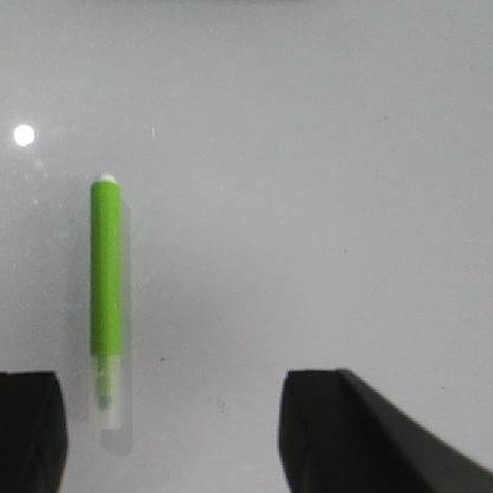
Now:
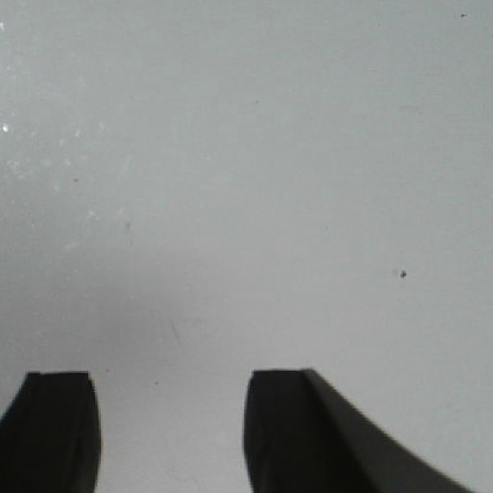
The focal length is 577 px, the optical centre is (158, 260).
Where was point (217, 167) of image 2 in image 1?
[311, 327]
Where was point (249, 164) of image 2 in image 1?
[345, 321]
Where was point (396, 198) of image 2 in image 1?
out of view
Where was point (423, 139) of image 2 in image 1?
out of view
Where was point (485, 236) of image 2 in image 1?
out of view
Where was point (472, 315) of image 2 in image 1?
out of view
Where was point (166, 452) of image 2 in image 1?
out of view
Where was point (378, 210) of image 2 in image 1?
out of view
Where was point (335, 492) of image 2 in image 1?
on the gripper
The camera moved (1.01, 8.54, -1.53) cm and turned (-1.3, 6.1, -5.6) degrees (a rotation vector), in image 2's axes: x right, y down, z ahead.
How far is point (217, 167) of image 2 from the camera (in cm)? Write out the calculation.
In image 1: (311, 327)
Lens distortion: small
Without the rotation = (311, 327) rotated by (1.3, -6.1, 5.6) degrees = (240, 324)
Shift in y = 324 - 167 = 157 px
Pixels from centre = 324 - 260 = 64 px
Depth = (focal length * move down - pixels from centre * move ahead) / shift = (577 * 8.54 - 64 * (-1.53)) / 157 = (4927.58 - (-97.92)) / 157 = 5025.5 / 157 = 32.0 cm
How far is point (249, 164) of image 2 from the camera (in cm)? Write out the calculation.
In image 1: (345, 321)
Lens distortion: small
Without the rotation = (345, 321) rotated by (1.3, -6.1, 5.6) degrees = (273, 321)
Shift in y = 321 - 164 = 157 px
Pixels from centre = 321 - 260 = 61 px
Depth = (focal length * move down - pixels from centre * move ahead) / shift = (577 * 8.54 - 61 * (-1.53)) / 157 = (4927.58 - (-93.33)) / 157 = 5020.91 / 157 = 32.0 cm
